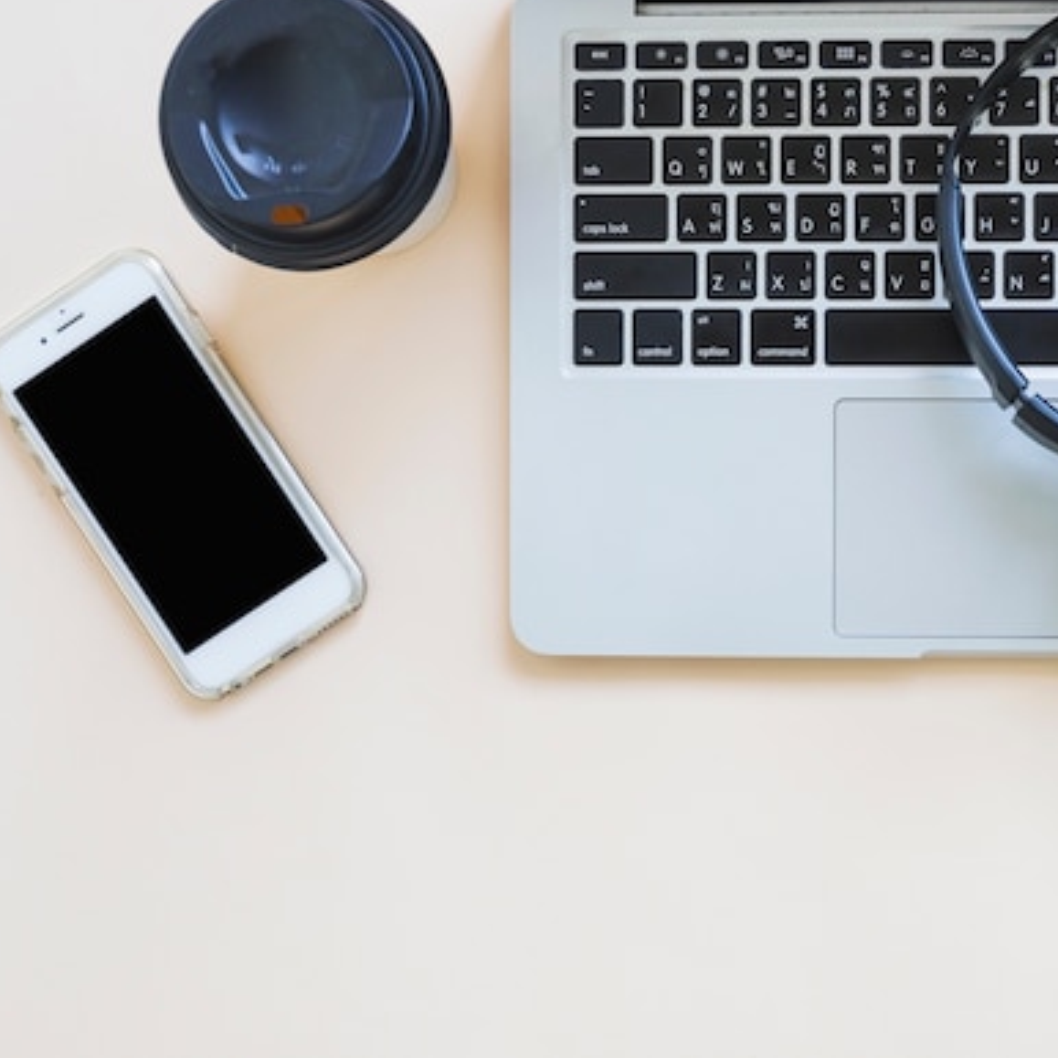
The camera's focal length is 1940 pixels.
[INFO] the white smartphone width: 7cm.
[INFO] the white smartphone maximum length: 14cm.
